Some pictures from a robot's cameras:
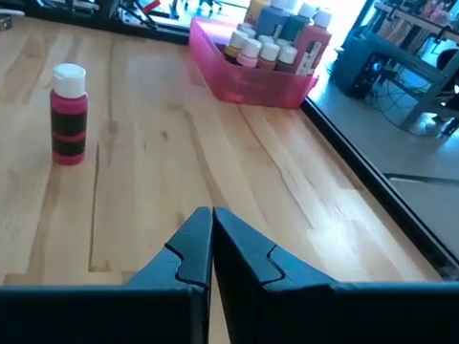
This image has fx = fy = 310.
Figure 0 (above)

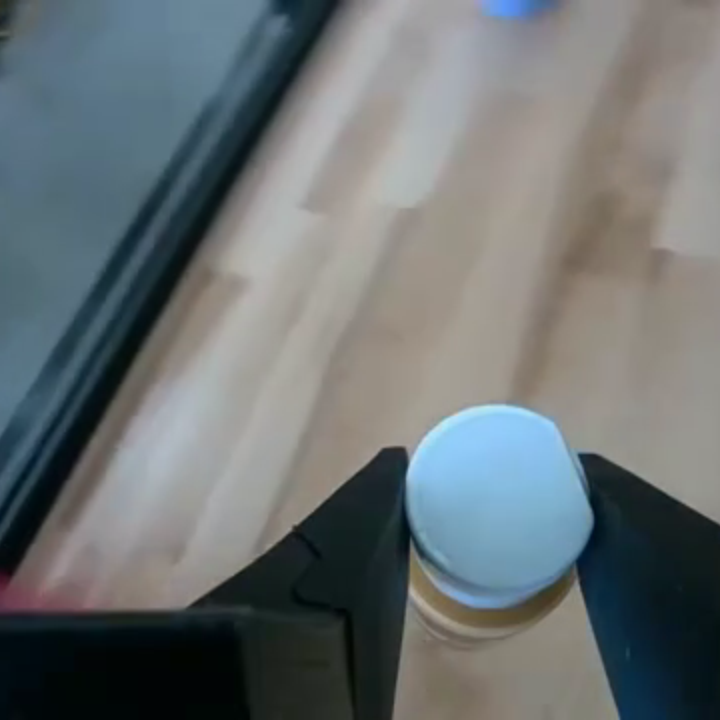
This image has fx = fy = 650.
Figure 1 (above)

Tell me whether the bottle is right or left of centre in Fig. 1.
right
